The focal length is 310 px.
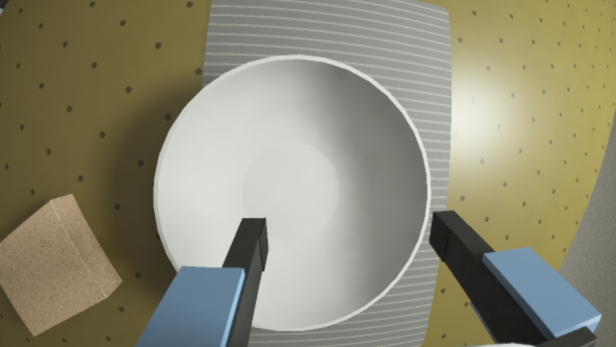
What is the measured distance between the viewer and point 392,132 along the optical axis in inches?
9.07

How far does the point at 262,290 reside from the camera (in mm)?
235

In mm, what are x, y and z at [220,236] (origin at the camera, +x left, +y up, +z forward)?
(69, -50, 238)

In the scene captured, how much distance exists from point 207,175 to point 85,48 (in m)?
0.169

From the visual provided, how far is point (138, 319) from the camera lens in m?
0.246

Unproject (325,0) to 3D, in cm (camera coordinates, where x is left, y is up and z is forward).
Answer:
(-1.5, 15.4, 25.0)

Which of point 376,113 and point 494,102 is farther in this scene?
point 494,102

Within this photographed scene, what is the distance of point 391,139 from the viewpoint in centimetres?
23.5

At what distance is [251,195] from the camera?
25.1cm

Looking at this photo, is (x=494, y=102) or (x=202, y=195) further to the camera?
(x=494, y=102)

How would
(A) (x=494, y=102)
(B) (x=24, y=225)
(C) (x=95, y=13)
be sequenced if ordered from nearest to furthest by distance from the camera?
(B) (x=24, y=225) < (C) (x=95, y=13) < (A) (x=494, y=102)

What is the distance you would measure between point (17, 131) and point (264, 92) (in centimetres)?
25.2

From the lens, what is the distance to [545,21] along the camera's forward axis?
29.8 cm

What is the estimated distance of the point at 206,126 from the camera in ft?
0.703

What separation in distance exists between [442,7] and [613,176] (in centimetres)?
224.2

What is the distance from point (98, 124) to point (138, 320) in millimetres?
184

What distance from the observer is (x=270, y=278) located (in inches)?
9.59
